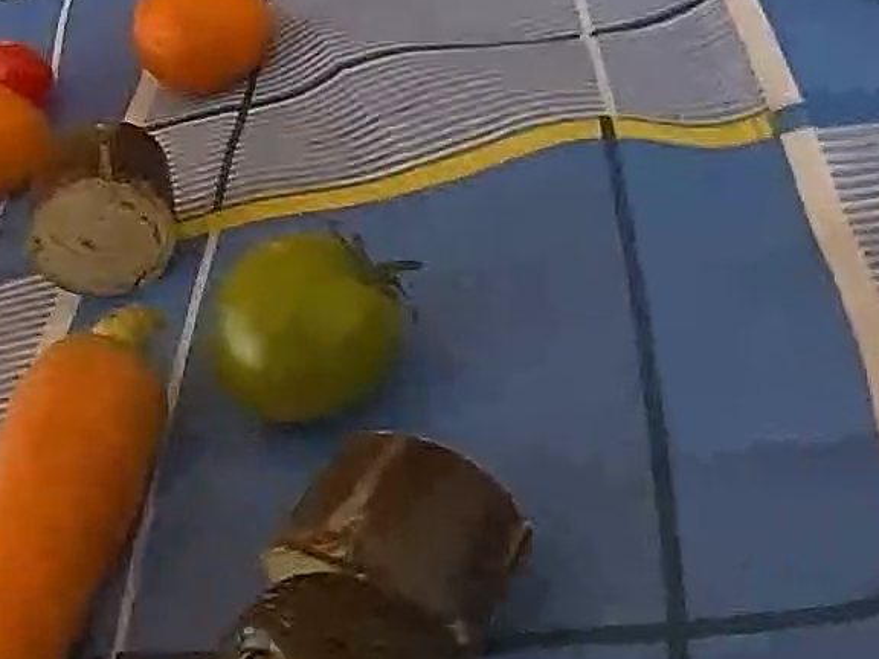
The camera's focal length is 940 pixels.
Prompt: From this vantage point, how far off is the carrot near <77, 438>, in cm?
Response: 15.5 cm

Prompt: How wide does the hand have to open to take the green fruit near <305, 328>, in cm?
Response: 3.2 cm

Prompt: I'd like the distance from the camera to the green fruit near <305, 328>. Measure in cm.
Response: 15.0 cm

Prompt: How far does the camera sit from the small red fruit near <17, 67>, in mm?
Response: 252 mm

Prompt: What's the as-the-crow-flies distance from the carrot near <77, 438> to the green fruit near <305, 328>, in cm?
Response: 4.3 cm

